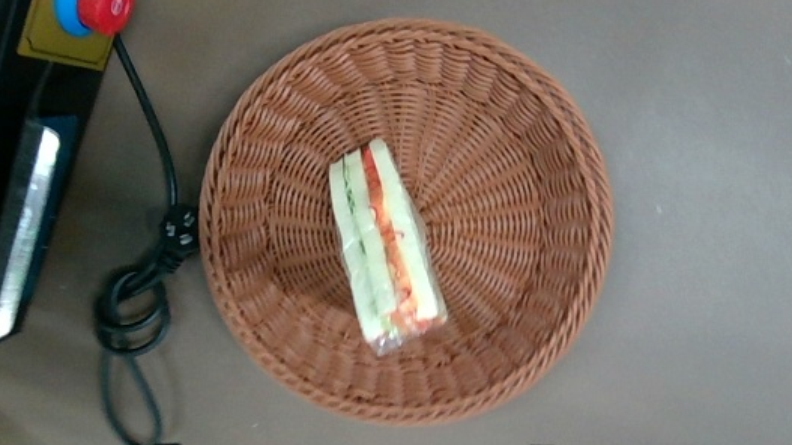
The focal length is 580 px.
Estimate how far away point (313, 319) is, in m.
0.473
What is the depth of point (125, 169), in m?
0.461
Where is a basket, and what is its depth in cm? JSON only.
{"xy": [556, 146], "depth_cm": 41.0}
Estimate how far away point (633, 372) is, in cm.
49.0
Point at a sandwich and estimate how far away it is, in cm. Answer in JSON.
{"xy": [386, 248], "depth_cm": 37.4}
